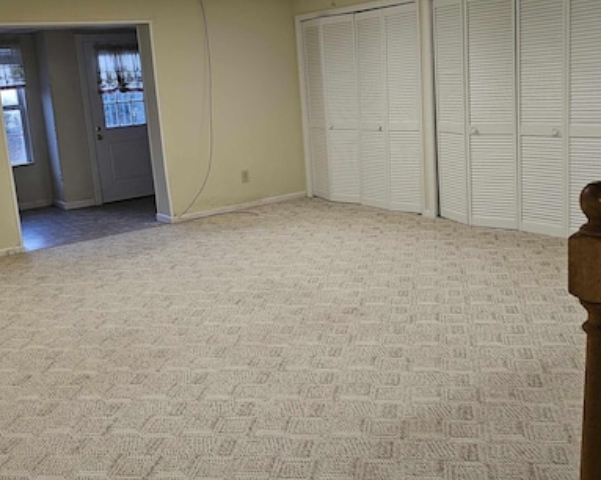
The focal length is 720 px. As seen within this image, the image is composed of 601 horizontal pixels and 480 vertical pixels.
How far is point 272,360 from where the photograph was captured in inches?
151

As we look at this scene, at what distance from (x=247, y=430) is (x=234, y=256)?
289cm

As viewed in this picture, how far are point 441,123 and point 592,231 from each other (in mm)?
5414

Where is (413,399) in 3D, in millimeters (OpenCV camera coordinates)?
(516, 722, 3295)

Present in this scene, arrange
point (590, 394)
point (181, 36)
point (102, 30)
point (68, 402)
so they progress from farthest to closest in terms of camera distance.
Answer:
point (102, 30), point (181, 36), point (68, 402), point (590, 394)

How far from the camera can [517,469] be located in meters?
2.69

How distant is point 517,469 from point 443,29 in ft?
14.8

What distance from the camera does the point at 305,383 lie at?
3.54 m

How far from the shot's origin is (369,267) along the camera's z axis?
17.6 feet

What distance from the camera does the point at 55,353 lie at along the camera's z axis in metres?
4.15

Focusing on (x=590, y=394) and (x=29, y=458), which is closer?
(x=590, y=394)

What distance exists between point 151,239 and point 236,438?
395 centimetres

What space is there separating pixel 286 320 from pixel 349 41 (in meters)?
3.81

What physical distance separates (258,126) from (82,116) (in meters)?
2.48

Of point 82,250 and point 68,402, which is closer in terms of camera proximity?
point 68,402

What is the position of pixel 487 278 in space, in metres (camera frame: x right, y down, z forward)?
(1.28, 0.26, 4.88)

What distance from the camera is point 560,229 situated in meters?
5.71

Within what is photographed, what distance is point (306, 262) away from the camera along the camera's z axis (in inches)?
221

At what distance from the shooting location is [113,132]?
910 cm

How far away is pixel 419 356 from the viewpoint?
3.73m

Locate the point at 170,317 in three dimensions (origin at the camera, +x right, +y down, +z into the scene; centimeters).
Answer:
(-82, 49, 461)

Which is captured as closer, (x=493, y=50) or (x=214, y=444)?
(x=214, y=444)

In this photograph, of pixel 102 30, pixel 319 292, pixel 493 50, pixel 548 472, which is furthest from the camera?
pixel 102 30
